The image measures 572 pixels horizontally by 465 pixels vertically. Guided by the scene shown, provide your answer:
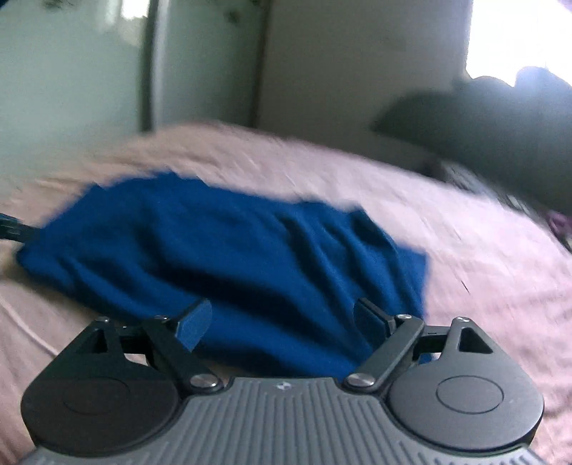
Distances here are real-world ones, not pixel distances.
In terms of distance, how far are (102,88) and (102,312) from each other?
0.912 meters

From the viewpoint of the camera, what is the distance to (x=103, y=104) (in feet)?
2.316

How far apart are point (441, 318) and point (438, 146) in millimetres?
1333

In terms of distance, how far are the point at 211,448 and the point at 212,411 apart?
0.010m

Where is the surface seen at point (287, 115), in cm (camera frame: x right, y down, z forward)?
(2.2, -77.0, 153.6)

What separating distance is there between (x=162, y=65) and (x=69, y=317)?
1059 millimetres

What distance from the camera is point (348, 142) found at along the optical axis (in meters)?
1.452

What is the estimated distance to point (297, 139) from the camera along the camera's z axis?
1583 millimetres

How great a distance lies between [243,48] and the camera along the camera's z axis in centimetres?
122.1

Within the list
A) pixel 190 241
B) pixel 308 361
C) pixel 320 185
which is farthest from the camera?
pixel 320 185

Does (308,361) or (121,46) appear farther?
(121,46)

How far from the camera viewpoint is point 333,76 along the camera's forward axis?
130.3 cm

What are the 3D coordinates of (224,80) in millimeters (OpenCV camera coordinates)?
(-323, -853, 1226)

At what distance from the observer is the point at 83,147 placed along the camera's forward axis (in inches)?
27.78

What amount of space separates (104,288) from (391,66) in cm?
154.8

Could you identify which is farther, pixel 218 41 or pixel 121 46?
pixel 218 41

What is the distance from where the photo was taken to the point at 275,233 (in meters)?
0.296

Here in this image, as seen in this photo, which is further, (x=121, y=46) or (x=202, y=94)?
(x=202, y=94)

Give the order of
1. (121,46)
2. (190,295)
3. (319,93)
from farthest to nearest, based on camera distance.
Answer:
1. (319,93)
2. (121,46)
3. (190,295)

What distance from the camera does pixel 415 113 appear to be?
1204 mm

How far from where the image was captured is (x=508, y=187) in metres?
1.109

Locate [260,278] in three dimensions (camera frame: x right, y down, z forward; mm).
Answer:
(-20, 33, 221)
